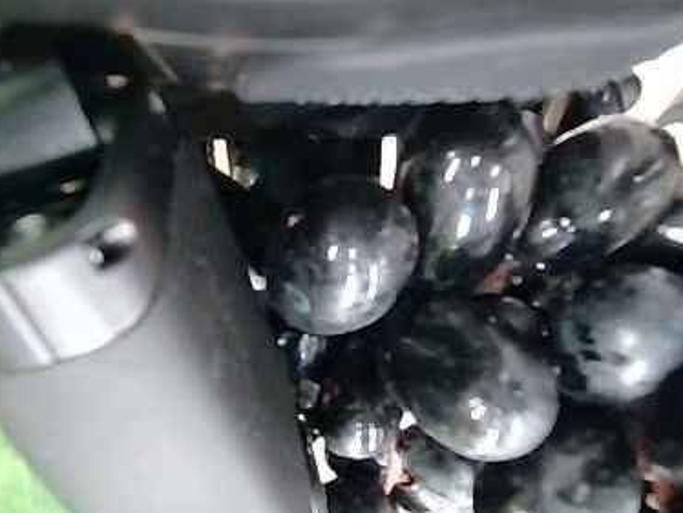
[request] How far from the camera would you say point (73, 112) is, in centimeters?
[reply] 5.2 centimeters.
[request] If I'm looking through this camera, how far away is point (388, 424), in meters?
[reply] 0.106 meters.
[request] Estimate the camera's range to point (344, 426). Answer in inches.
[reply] 4.2 inches.
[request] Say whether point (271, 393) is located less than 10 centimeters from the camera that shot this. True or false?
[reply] True.
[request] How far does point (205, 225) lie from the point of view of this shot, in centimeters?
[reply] 6.8 centimeters.
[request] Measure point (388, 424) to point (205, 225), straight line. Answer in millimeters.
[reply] 59 millimeters.
